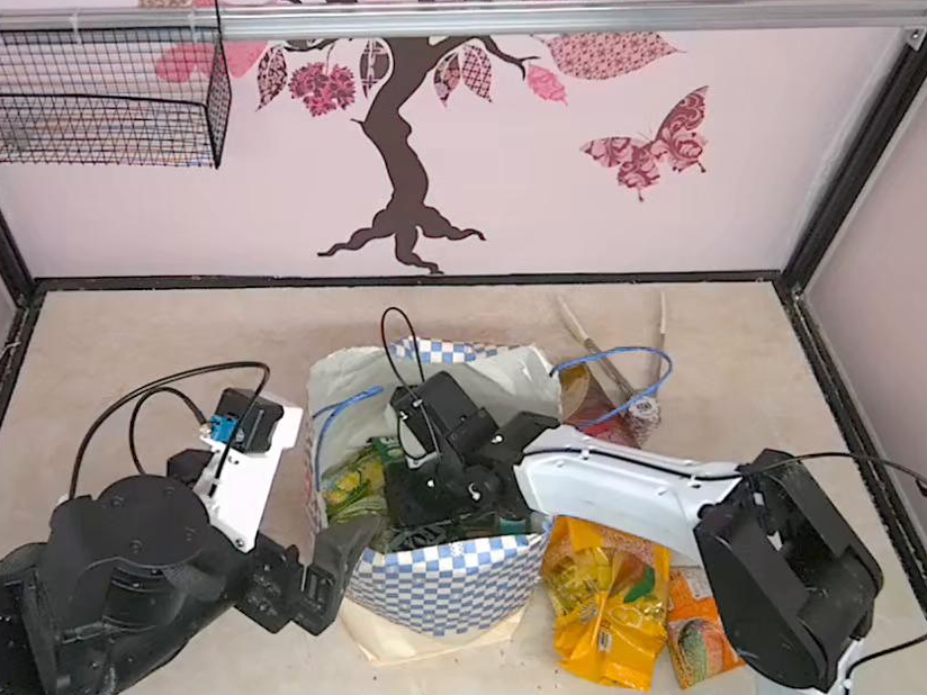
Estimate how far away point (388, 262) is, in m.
1.267
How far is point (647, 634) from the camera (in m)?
0.849
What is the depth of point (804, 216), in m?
1.203
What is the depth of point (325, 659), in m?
0.882
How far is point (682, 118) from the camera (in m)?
1.094
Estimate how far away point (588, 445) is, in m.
0.647
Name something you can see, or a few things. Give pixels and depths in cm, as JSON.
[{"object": "black wire mesh basket", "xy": [68, 70], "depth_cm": 95.7}]
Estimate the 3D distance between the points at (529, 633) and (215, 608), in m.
0.521
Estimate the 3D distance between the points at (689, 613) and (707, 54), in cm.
67.1
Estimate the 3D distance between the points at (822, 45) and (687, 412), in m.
0.486
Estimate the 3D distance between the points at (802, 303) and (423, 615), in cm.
85.1
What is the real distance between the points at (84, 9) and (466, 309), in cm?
63.5
